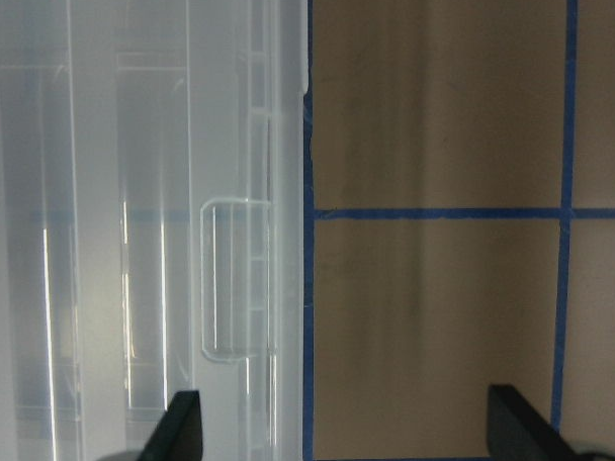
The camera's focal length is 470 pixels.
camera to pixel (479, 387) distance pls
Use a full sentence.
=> In camera coordinates, pixel (479, 387) has a depth of 44.7 centimetres.
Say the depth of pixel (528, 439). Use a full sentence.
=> From the viewpoint of this photo, pixel (528, 439) is 11.7 centimetres away.
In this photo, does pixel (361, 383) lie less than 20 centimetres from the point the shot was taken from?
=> No.
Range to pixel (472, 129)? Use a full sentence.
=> Pixel (472, 129) lies at roughly 42.4 centimetres from the camera.
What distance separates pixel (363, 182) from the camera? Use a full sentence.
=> The z-distance from the camera to pixel (363, 182) is 42.6 centimetres.
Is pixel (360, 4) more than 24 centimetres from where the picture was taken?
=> Yes.
